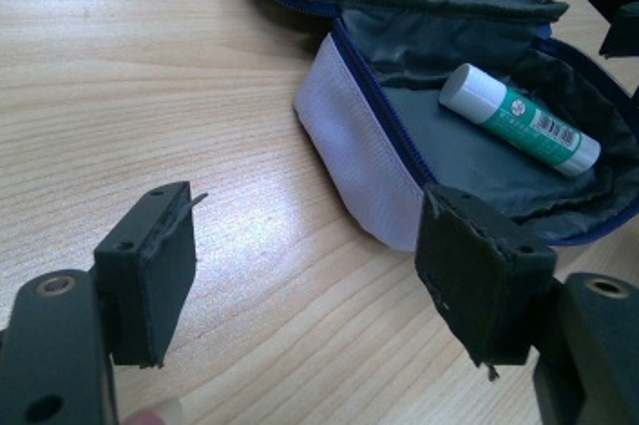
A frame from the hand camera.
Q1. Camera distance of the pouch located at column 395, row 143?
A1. approx. 14.5 centimetres

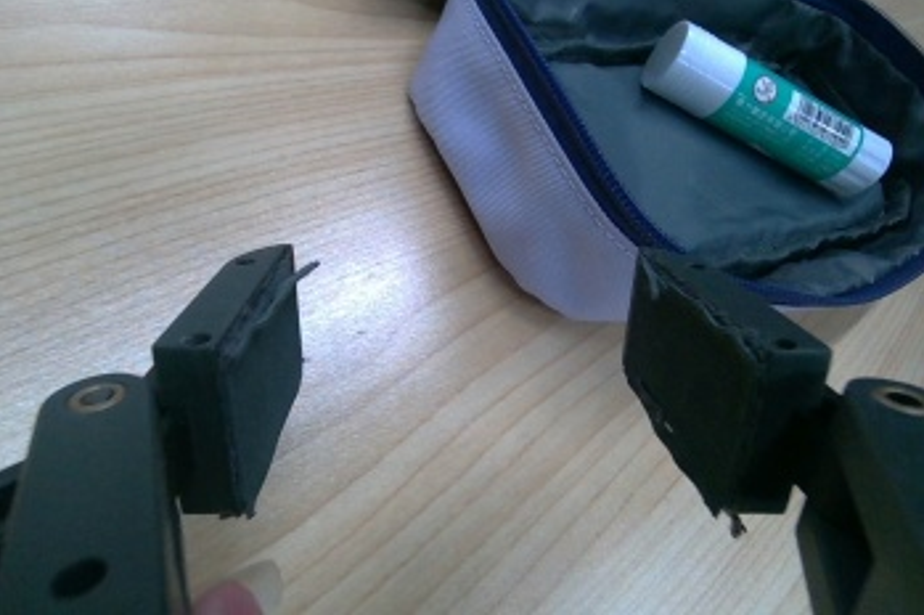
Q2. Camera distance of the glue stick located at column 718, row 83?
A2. approx. 20.3 centimetres

